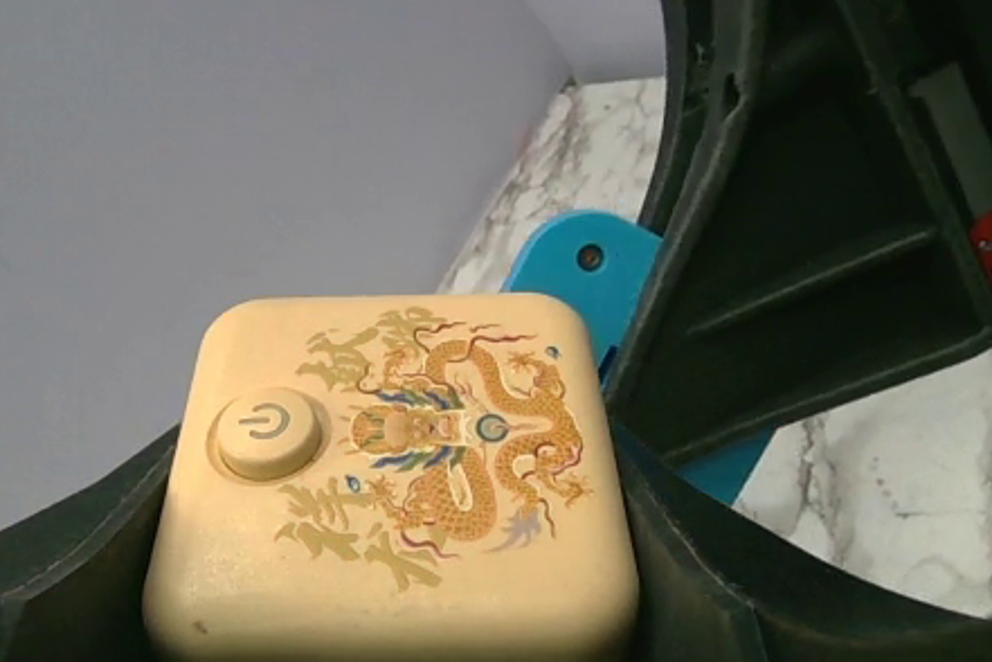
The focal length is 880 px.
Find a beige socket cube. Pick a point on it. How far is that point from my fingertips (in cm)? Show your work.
Where the fingertips would meet: pixel (406, 435), depth ≈ 14.9 cm
Beige socket cube: pixel (390, 595), depth ≈ 9.6 cm
Forward = object depth - fingertip depth = 9.6 - 14.9 = -5.3 cm
Right of the fingertips ≈ 0.1 cm
Down from the fingertips ≈ 1.1 cm
Straight-line distance = √(forward² + right² + down²) = √((-5.3)² + 0.1² + 1.1²) = 5.4 cm
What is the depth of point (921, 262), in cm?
16.3
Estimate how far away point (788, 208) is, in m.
0.167
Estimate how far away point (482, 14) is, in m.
0.879
